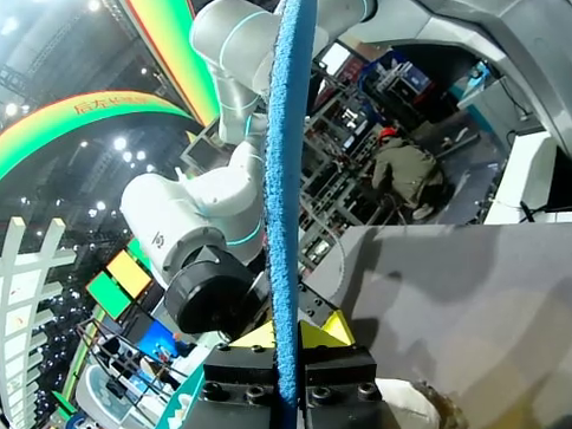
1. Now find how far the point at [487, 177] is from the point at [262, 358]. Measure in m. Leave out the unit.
2.07
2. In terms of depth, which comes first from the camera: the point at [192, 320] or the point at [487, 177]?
point at [192, 320]
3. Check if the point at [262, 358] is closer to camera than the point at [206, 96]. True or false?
True
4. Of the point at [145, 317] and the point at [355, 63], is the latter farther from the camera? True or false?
False
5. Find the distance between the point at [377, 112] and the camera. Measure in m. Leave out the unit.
2.39
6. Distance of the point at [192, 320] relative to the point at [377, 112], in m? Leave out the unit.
2.71
